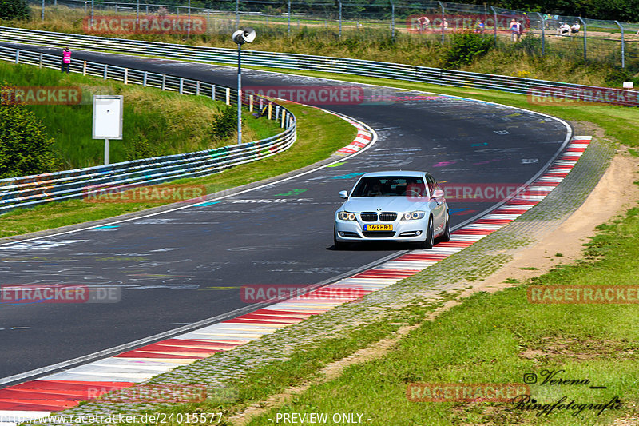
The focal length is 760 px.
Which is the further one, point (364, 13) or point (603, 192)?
point (364, 13)

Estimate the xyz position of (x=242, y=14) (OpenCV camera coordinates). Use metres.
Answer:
(-6.59, -16.95, 65.31)

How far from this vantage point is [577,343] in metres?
7.83

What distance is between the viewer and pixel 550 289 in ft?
35.0

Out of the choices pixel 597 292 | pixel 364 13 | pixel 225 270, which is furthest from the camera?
pixel 364 13

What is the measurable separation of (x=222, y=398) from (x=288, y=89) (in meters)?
47.5

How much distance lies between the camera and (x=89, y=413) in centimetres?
582

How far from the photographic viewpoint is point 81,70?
53594 mm

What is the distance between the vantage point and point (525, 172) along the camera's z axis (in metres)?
26.8

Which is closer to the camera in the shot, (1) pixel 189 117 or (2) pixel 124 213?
(2) pixel 124 213

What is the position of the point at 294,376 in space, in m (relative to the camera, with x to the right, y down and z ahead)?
(-0.23, 1.47, 6.84)

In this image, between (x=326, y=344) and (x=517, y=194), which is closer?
(x=326, y=344)

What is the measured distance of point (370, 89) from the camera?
5291cm

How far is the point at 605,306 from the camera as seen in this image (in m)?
9.50

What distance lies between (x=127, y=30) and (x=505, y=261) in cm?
6333

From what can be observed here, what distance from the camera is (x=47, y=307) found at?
415 inches

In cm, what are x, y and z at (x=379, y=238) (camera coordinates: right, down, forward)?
(118, 51, 1510)

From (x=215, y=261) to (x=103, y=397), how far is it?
8266 millimetres

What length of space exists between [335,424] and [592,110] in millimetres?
40926

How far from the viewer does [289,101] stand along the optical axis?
50.1 m

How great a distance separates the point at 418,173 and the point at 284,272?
4779 mm

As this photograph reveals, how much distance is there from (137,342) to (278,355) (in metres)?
1.79

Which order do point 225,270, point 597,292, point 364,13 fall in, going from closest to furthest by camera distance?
point 597,292 < point 225,270 < point 364,13
